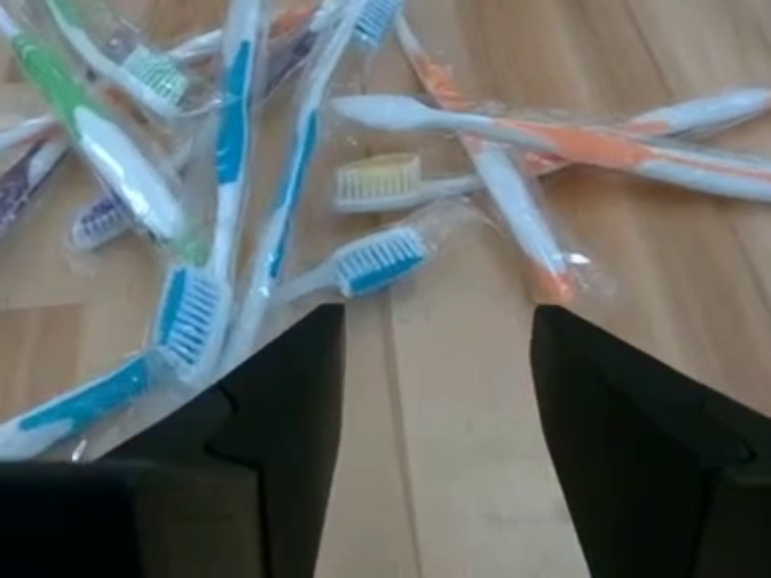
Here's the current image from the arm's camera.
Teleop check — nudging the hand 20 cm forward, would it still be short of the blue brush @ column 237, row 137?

no

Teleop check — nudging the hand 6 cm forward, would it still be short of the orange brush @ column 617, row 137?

yes

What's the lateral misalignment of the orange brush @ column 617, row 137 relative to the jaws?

2.9 in right, more or less.

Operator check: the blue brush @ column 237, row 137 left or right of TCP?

Left, that's it.

